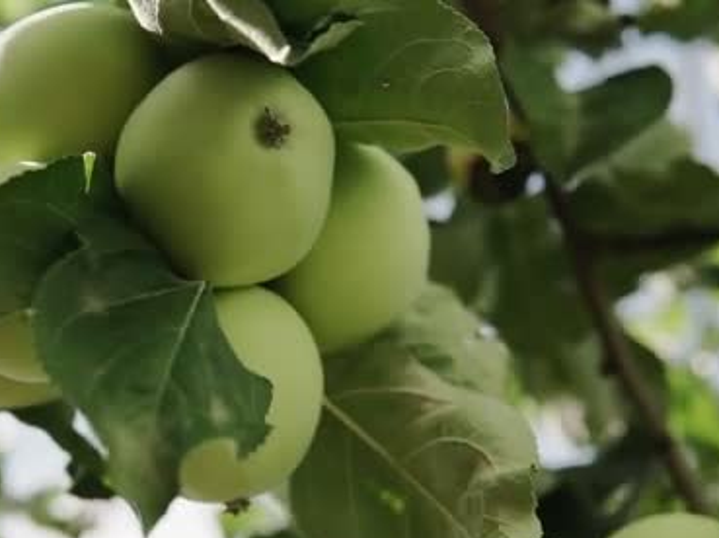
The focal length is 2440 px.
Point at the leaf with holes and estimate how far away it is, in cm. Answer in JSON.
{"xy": [419, 496], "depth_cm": 68.8}
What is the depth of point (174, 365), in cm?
60.2
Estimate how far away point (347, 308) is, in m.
0.671
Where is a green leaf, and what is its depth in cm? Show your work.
Pixel: (143, 359)
Edges: (76, 230), (178, 488)
Apparent size = sqrt((178 - 76)**2 + (488 - 230)**2) = 277 px
Physical size ~ 6.8 cm
Distance from the camera = focal length * physical size / apparent size = 2440 * 6.8 / 277 = 59.9 cm
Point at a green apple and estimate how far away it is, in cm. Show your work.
Pixel: (228, 168)
Edges: (207, 57), (252, 283)
Apparent size = sqrt((252 - 207)**2 + (283 - 57)**2) = 230 px
Physical size ~ 5.9 cm
Distance from the camera = focal length * physical size / apparent size = 2440 * 5.9 / 230 = 62.6 cm
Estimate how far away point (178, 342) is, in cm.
60.6
